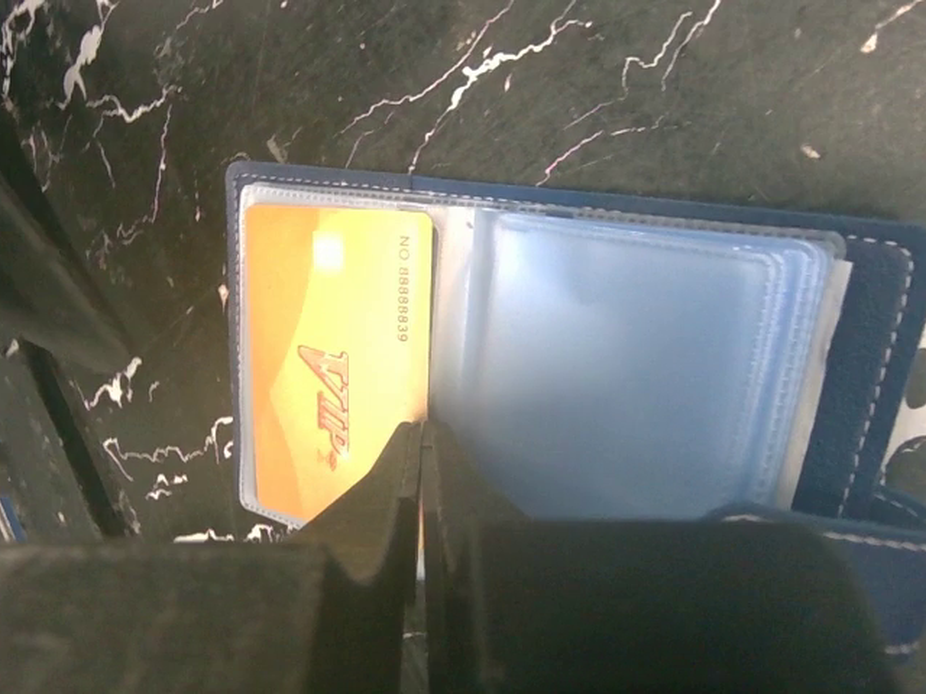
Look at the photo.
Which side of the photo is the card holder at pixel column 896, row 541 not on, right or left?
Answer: left
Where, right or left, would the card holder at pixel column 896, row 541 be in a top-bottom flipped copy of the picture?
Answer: right
